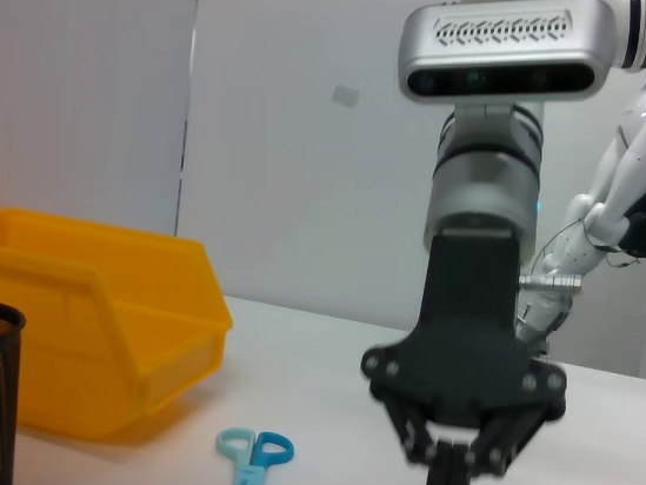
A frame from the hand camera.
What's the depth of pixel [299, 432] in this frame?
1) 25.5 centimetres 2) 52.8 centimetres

2

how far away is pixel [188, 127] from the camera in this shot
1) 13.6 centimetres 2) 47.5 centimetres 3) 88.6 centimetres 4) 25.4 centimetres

3

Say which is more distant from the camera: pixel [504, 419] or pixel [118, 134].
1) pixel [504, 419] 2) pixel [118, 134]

2

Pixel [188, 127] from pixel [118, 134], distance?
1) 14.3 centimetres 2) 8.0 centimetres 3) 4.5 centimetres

1

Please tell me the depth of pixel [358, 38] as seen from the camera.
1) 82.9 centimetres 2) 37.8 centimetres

1

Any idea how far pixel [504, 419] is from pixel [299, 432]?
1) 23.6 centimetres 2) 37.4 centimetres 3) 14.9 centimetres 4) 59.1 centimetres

1

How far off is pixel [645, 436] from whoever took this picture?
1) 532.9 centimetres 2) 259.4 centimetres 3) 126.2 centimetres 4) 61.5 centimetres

4

